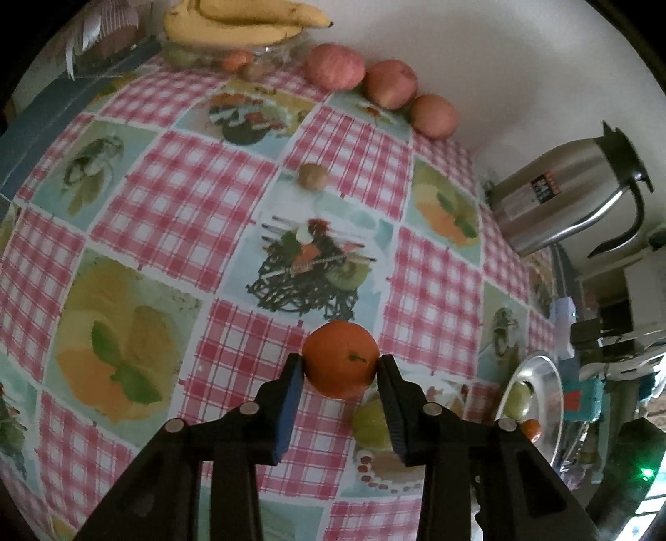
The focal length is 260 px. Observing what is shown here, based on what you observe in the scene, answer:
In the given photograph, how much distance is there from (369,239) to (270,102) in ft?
0.630

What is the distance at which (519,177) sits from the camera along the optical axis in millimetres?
280

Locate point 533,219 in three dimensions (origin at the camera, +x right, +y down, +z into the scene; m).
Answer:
(0.280, -0.104, 0.275)

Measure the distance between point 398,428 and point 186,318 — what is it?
0.143 meters

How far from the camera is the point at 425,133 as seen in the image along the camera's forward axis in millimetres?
300

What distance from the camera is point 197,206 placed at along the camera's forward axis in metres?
0.167

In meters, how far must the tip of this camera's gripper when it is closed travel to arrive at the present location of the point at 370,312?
0.077

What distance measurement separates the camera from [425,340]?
0.215 m

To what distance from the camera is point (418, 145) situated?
29.1 cm

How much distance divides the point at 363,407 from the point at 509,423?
110 mm

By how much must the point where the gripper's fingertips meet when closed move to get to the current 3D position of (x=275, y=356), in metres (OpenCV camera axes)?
(-0.041, 0.008, 0.035)

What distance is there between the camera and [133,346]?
0.128 meters

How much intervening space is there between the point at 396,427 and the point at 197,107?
307 mm

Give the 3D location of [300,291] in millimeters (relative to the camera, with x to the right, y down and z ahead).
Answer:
(-27, -1, 183)

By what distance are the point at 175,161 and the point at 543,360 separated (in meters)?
0.468

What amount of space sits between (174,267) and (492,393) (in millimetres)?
330

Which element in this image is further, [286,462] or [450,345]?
[450,345]

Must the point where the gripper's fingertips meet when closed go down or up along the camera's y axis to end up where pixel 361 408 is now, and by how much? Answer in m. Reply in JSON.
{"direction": "down", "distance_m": 0.043}

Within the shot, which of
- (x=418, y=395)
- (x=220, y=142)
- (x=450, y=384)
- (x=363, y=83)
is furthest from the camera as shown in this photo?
(x=363, y=83)

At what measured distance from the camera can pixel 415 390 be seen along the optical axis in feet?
0.291

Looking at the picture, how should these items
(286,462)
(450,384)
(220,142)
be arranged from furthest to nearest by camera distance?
(450,384)
(220,142)
(286,462)

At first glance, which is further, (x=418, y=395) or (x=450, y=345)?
(x=450, y=345)

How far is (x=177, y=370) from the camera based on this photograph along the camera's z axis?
5.40 inches

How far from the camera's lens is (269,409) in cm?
7.8

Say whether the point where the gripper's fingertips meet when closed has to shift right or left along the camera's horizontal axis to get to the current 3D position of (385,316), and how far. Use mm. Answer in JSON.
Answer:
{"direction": "right", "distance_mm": 39}

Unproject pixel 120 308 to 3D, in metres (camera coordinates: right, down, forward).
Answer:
(-0.149, 0.011, 0.129)

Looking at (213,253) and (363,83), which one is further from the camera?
(363,83)
